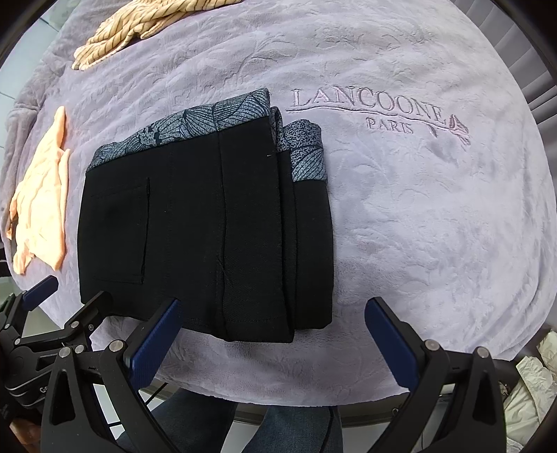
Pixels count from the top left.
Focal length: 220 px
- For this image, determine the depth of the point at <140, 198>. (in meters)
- Maybe 0.165m.
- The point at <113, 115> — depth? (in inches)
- I'd say 9.9in.
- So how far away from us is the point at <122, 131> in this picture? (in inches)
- Roughly 9.5in from the viewpoint.
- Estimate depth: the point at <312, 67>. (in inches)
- About 8.1in from the camera.
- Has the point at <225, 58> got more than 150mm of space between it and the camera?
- Yes
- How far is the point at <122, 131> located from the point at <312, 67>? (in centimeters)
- ~28.1cm
